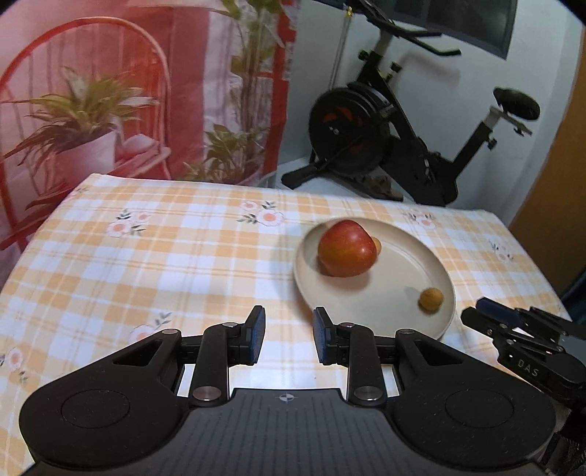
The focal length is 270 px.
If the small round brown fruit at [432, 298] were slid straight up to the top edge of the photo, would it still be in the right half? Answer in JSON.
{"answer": "yes"}
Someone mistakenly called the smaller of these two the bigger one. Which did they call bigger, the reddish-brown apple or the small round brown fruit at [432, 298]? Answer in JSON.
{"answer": "the small round brown fruit"}
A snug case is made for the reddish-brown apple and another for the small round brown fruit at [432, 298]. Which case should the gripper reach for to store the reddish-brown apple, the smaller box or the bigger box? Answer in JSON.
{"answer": "the bigger box"}
